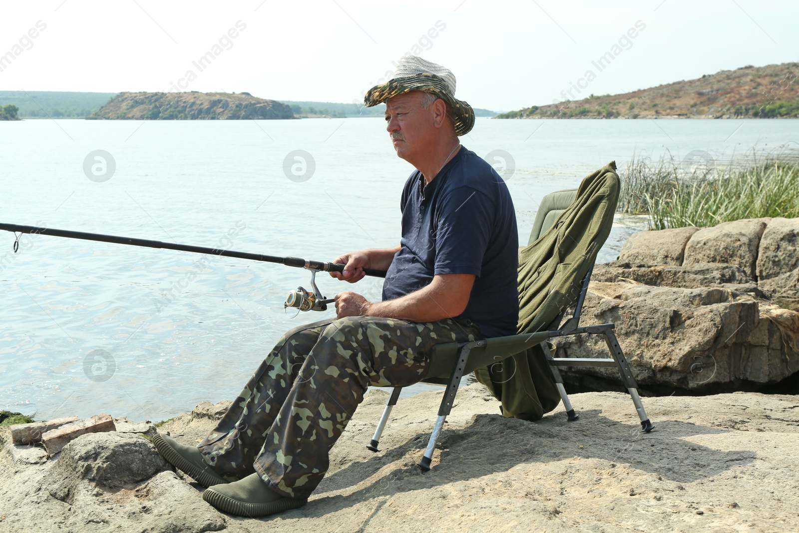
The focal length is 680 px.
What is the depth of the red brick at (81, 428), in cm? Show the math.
Edges: (44, 445), (112, 418)
Actual size ≈ 36.8 cm
Size in pixels = √((112 - 44)² + (445 - 418)²) = 73 px
Depth = focal length × actual size / size in pixels = 680 × 36.8 / 73 = 342.8 cm
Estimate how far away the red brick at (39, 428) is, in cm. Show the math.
Edges: (10, 429), (78, 419)
Actual size ≈ 36.5 cm
Size in pixels = √((78 - 10)² + (429 - 419)²) = 69 px
Depth = focal length × actual size / size in pixels = 680 × 36.5 / 69 = 359.7 cm
